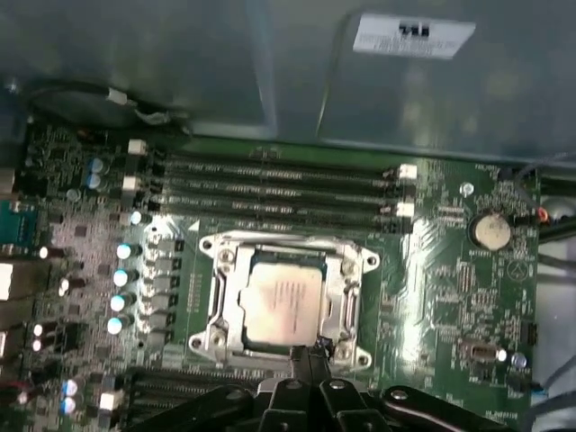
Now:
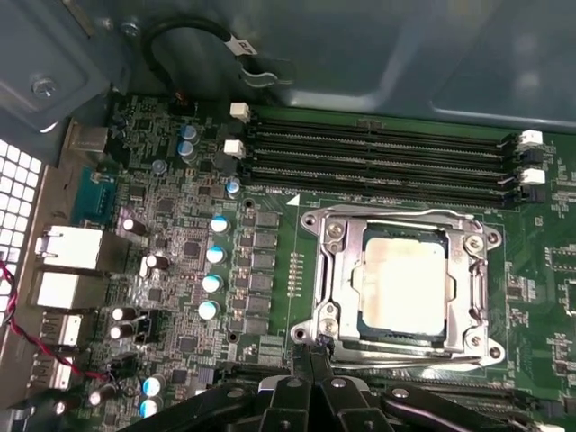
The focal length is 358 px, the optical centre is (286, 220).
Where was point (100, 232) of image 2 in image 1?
[11, 267]
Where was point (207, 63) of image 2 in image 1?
[100, 107]
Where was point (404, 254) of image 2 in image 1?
[286, 277]
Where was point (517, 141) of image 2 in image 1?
[396, 174]
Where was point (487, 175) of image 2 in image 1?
[369, 203]
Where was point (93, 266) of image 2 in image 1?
[6, 298]
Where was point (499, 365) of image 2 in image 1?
[366, 371]
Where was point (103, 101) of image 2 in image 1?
[16, 135]
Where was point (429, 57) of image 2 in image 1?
[294, 109]
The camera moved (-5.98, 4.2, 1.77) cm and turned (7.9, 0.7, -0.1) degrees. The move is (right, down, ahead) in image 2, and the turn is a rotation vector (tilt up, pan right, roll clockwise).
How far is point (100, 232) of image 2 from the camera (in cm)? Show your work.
In image 1: (11, 267)
Lens distortion: small
With the camera's turn undone = (11, 267) rotated by (-7.9, -0.7, 0.1) degrees = (-4, 319)
Disparity in x = -4 - 100 = -104 px
Pixels from centre = -4 - 286 = -290 px
Depth = (focal length * move right - pixels from centre * move ahead) / disparity = (358 * (-5.98) - (-290) * 1.77) / (-104) = (-2140.84 - (-513.3)) / (-104) = -1627.54 / (-104) = 15.6 cm
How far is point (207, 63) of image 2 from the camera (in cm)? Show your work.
In image 1: (100, 107)
Lens distortion: small
With the camera's turn undone = (100, 107) rotated by (-7.9, -0.7, 0.1) degrees = (101, 158)
Disparity in x = 101 - 207 = -106 px
Pixels from centre = 101 - 286 = -185 px
Depth = (focal length * move right - pixels from centre * move ahead) / disparity = (358 * (-5.98) - (-185) * 1.77) / (-106) = (-2140.84 - (-327.45)) / (-106) = -1813.39 / (-106) = 17.1 cm
